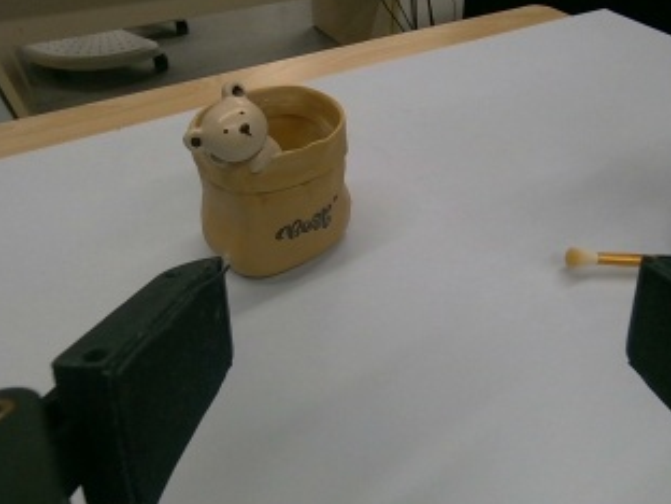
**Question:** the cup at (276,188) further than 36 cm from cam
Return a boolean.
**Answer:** False

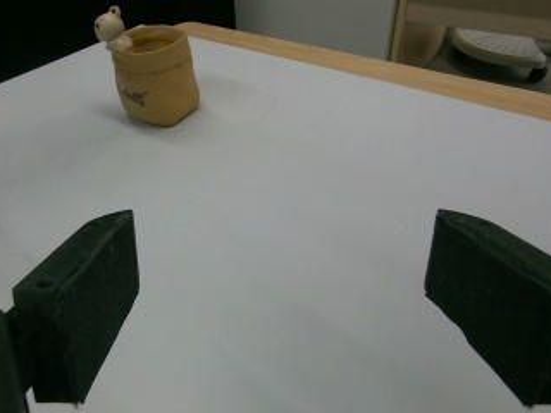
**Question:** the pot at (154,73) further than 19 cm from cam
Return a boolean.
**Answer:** True

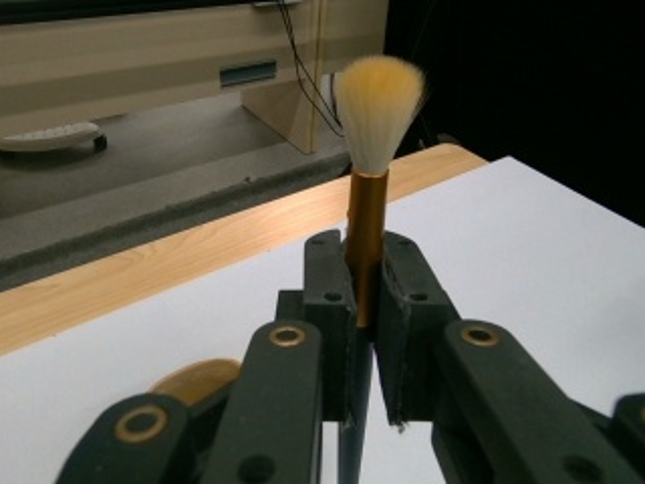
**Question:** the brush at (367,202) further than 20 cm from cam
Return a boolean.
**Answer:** False

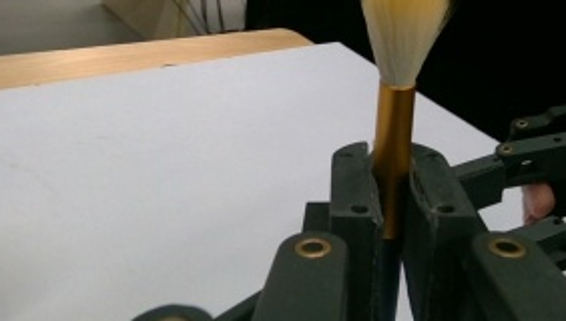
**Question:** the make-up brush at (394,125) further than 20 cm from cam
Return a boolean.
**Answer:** False

